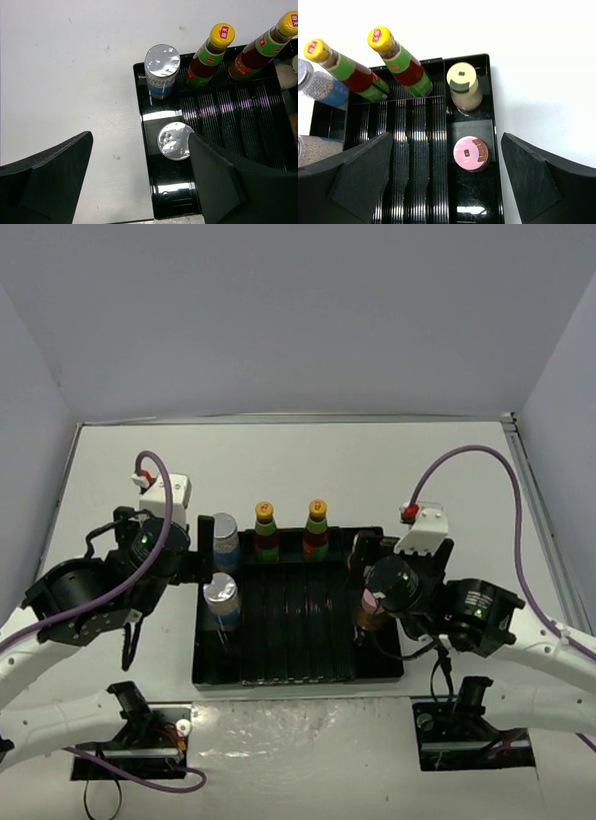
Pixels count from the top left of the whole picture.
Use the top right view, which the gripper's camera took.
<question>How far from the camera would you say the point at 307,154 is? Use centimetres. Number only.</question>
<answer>29.2</answer>
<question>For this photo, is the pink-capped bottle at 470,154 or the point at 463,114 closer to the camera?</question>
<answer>pink-capped bottle at 470,154</answer>
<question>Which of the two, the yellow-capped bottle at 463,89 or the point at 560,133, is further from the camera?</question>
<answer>point at 560,133</answer>
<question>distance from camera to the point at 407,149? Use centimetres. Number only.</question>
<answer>37.9</answer>
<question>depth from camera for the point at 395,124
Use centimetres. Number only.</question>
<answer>39.8</answer>
